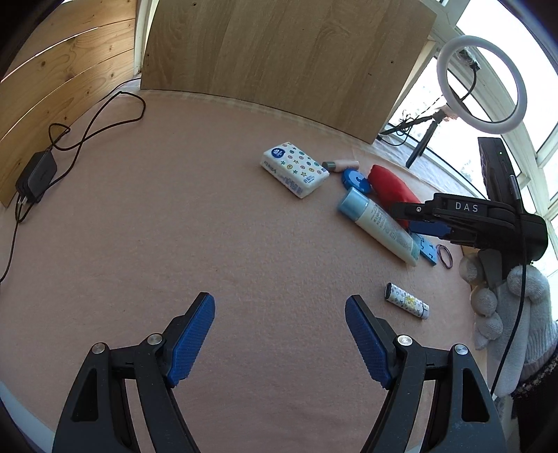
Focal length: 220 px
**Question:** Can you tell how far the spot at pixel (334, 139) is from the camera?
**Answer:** About 37.9 centimeters

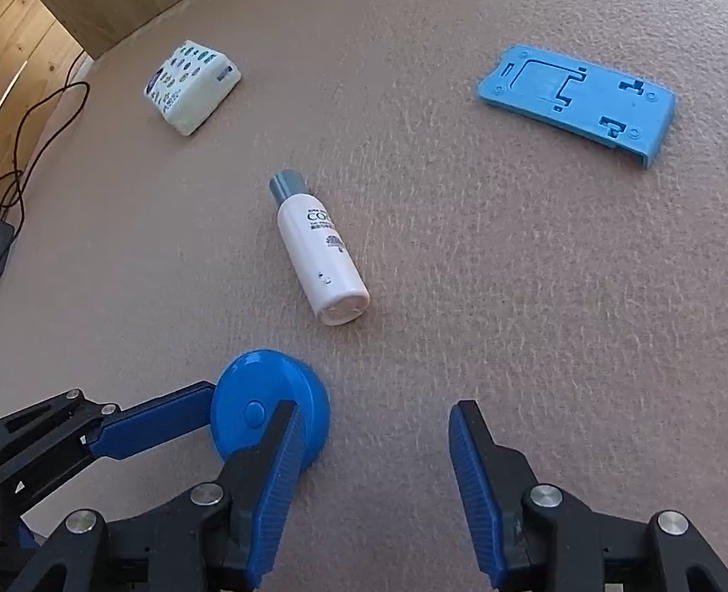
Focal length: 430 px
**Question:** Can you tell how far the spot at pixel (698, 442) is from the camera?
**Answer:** About 9.5 centimeters

